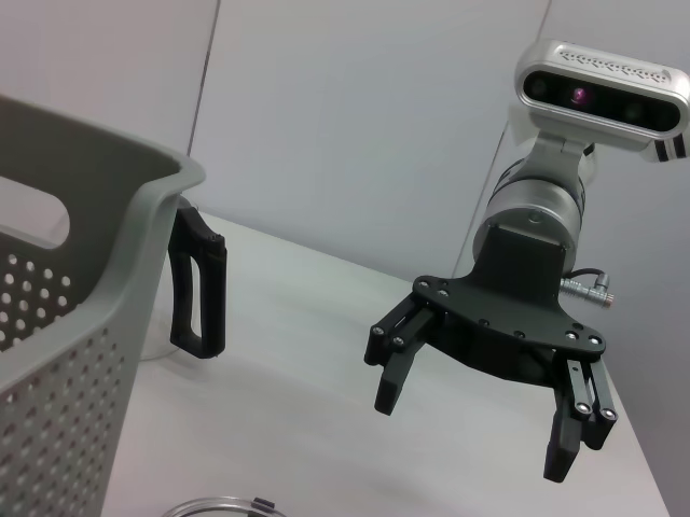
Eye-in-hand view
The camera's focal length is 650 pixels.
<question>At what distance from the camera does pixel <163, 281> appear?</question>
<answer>639 mm</answer>
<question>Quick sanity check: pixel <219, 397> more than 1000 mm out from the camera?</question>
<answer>nope</answer>
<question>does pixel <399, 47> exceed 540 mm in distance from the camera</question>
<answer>yep</answer>
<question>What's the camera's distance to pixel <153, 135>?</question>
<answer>826 mm</answer>
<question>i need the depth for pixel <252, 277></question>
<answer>730 mm</answer>
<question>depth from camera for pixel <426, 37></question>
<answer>806 mm</answer>
